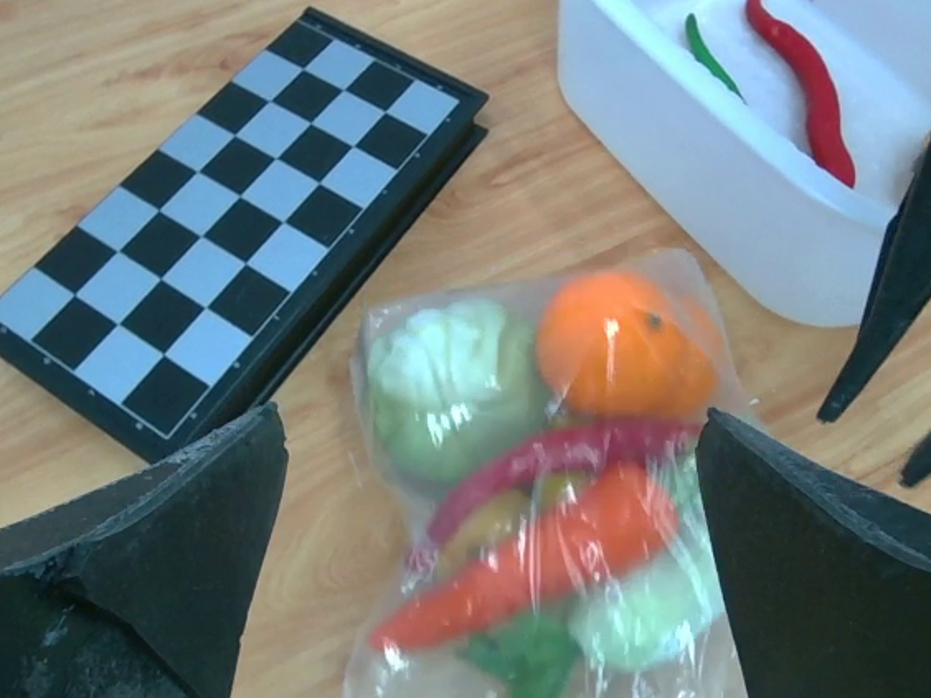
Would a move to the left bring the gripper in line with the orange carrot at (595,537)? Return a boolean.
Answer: False
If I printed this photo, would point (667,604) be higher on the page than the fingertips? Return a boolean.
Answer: False.
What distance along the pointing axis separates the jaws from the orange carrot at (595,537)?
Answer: Roughly 1.9 in.
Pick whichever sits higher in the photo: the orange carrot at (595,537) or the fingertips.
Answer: The fingertips.
